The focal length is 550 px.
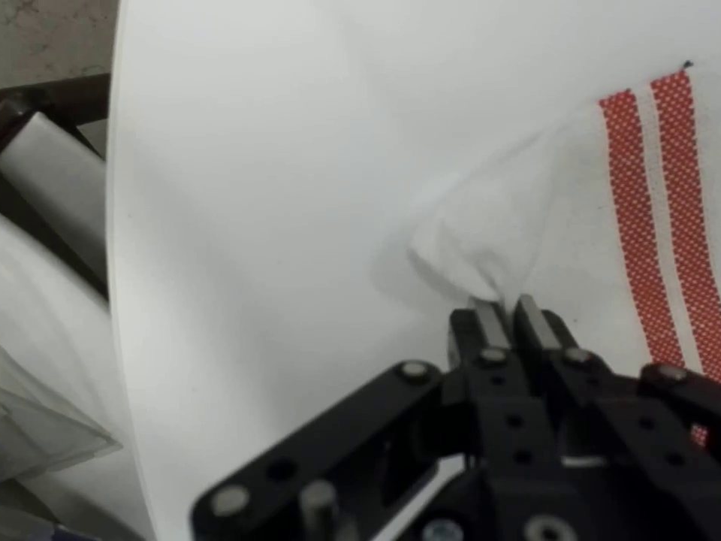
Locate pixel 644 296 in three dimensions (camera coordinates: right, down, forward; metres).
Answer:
(0.094, 0.009, 0.177)

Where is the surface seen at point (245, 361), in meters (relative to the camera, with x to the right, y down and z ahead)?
(-0.042, 0.033, 0.204)

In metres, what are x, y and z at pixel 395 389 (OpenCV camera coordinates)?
(0.007, 0.025, 0.114)

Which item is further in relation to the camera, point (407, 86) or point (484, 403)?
point (407, 86)

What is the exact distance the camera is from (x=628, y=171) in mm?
164

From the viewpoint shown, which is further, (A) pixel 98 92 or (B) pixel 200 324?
(A) pixel 98 92

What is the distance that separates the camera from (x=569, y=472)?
0.294 feet

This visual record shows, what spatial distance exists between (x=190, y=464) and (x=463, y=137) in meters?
0.163

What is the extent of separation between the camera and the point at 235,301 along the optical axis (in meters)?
0.197

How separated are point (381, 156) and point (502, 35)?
0.050 m

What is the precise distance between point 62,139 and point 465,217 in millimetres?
444

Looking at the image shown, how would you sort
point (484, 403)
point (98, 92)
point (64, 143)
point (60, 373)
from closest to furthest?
point (484, 403) < point (60, 373) < point (64, 143) < point (98, 92)

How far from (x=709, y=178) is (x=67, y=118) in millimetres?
569

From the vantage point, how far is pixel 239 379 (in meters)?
0.207

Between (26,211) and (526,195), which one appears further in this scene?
(26,211)

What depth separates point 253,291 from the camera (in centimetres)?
19.4

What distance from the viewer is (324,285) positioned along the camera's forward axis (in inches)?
7.47

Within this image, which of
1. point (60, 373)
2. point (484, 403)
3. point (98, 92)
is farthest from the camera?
point (98, 92)

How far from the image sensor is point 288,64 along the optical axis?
0.168 metres

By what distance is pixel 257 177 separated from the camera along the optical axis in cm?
18.1

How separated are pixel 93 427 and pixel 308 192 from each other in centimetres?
32.1

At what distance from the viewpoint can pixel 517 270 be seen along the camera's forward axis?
0.174 meters
